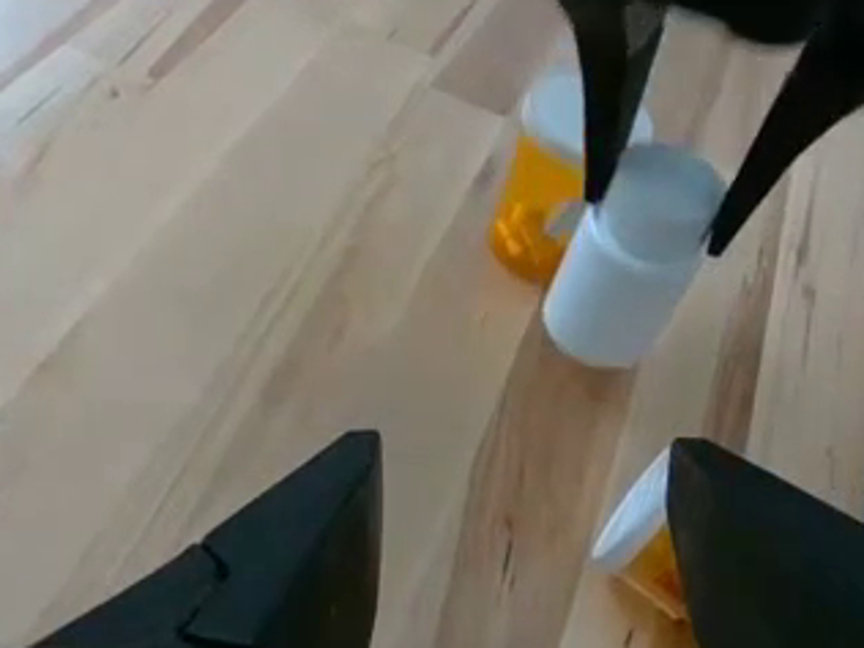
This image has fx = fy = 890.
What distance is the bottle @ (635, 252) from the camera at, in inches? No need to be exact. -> Maybe 10 in.
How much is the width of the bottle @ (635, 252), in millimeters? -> Best guess: 39 mm.
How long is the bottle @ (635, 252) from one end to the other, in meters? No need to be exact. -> Looks like 0.07 m.
